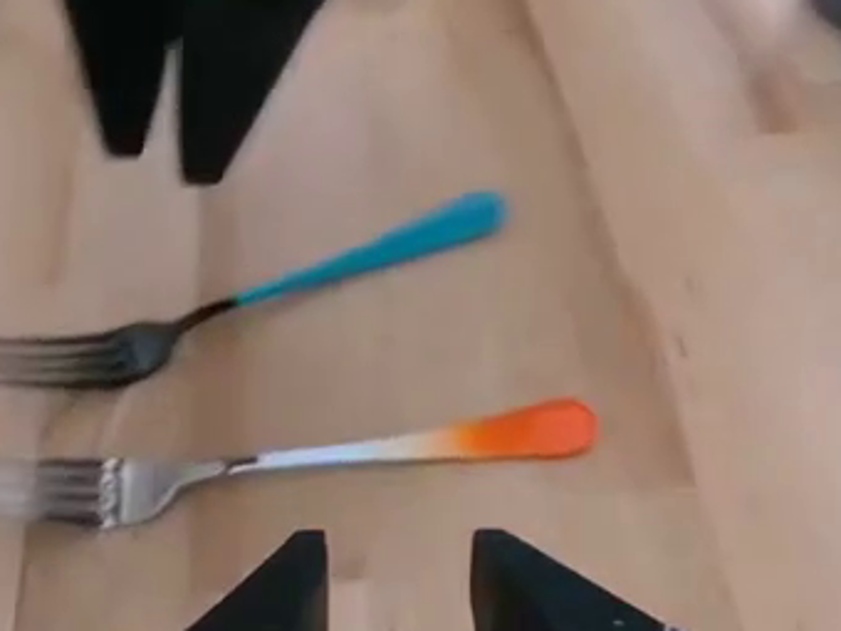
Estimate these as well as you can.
Operator: Based on this wrist cam shot, is the blue handle at column 471, row 218 left of where the TCP is now?
Robot: No.
Operator: tool tip to the slim blue-handled fork at column 112, row 357, distance please
(in centimeters) No need to be exact.
Robot: About 16 centimetres.
Operator: How far past the fingertips, in the pointing direction, is the blue handle at column 471, row 218, in centimeters? No need to be exact.
Robot: About 18 centimetres.
Operator: As the gripper's camera sees it, which way, up or down, to aim at the blue handle at column 471, row 218?
Robot: Up.
